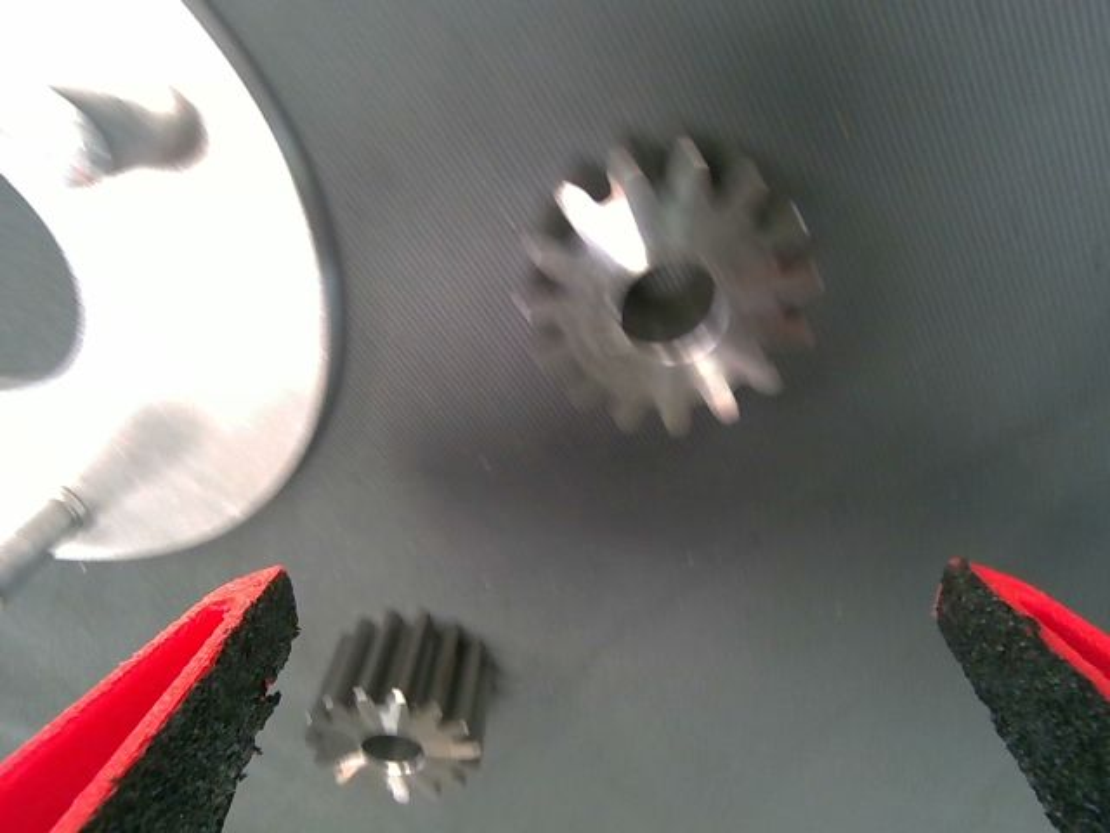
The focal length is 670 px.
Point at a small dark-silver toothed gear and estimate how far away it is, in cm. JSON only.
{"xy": [399, 712], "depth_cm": 14.9}
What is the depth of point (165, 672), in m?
0.073
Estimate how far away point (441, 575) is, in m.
0.159
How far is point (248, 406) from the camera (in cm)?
12.6
